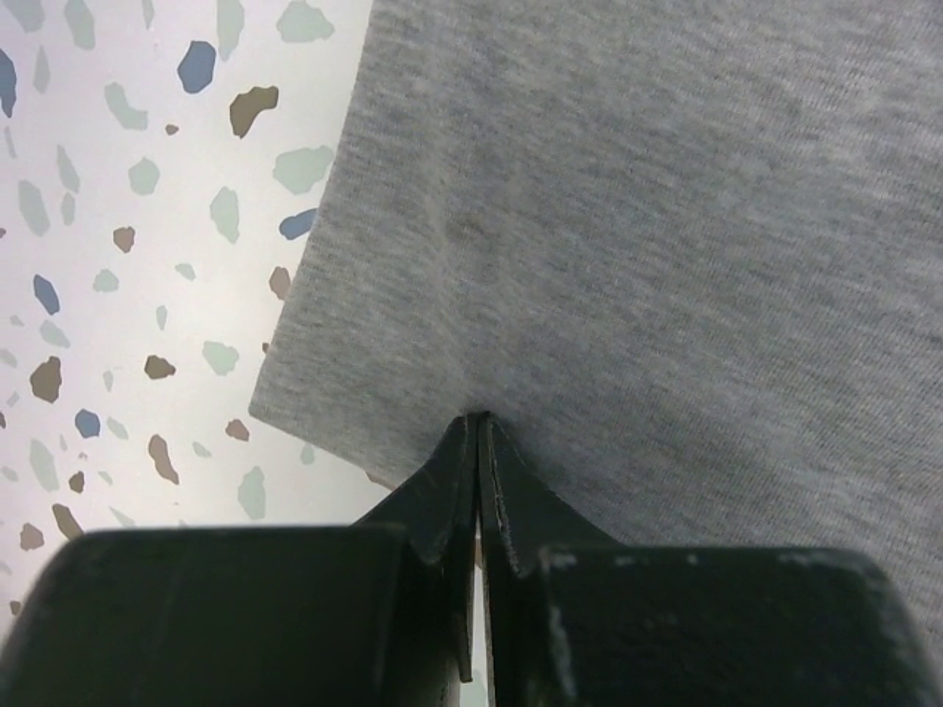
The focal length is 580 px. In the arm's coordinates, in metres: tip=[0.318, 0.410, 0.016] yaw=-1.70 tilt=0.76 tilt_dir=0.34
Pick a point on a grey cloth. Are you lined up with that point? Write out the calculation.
Grey cloth: at (637, 229)
Going straight down, the gripper lands at: (481, 429)
Gap right in the image ≈ 0.038 m
Gap up in the image ≈ 0.050 m
Image right, in the arm's axes = (cos(yaw), sin(yaw)) = (cos(-1.70), sin(-1.70)) = (-0.129, -0.992)
Image up, in the arm's axes = (-sin(yaw), cos(yaw)) = (0.992, -0.129)
Move = gap right × image right + gap up × image up = 0.038 × (-0.129, -0.992) + 0.050 × (0.992, -0.129) = (0.045, -0.044) m
Target = tip + move = (0.318, 0.410) + (0.045, -0.044) = (0.363, 0.366) m
Length of the move = √(0.045² + (-0.044)²) = 0.063 m
Lined up (within 0.02 m)? 0.063 ≥ 0.02, so no
